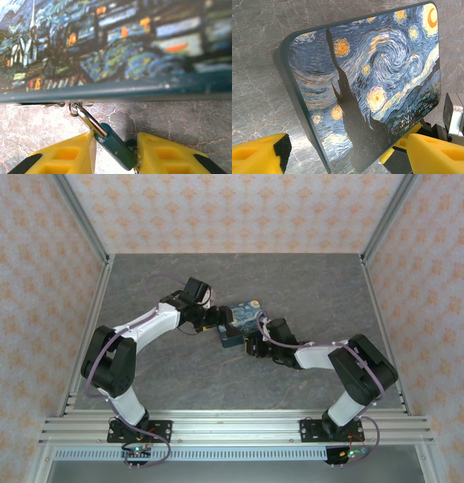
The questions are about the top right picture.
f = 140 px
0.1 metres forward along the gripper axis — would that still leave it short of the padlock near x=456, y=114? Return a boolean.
False

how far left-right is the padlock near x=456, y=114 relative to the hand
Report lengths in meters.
right by 0.114

